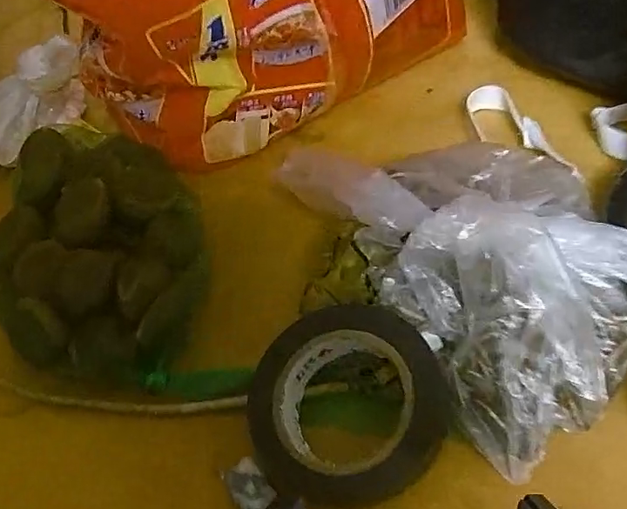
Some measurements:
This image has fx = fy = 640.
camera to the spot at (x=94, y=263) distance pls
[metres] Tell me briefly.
Somewhere near 0.266 m.
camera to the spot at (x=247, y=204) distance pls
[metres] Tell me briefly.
Somewhere near 0.331 m.
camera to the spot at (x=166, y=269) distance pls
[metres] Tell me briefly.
Somewhere near 0.277 m.
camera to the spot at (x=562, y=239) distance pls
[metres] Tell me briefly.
Somewhere near 0.225 m.
